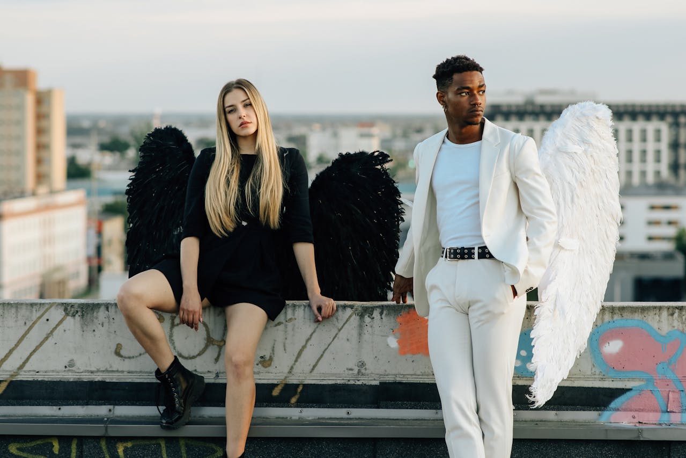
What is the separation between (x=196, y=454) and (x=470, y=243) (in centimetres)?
175

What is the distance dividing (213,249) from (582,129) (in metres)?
1.95

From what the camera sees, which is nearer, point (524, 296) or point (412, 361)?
point (524, 296)

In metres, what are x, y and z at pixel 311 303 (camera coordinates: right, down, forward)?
(-0.15, 0.36, 4.35)

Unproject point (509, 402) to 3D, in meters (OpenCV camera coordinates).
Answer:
(0.69, 0.72, 3.66)

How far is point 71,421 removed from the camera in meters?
4.39

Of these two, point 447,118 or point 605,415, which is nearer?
point 447,118

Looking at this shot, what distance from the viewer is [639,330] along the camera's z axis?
14.4 ft

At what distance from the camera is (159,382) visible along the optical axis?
442 cm

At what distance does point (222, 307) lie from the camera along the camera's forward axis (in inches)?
172

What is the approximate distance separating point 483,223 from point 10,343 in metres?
2.49

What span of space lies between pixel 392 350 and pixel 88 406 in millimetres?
1565

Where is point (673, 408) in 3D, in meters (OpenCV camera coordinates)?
(1.64, 0.89, 4.37)

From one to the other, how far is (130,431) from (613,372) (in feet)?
7.90

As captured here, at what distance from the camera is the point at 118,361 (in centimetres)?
446

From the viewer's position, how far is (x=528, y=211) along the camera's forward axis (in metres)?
3.62

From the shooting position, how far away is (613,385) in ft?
14.5

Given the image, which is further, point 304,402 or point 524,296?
point 304,402

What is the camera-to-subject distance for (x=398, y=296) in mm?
4234

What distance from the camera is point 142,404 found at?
4461mm

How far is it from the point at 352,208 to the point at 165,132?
1.16m
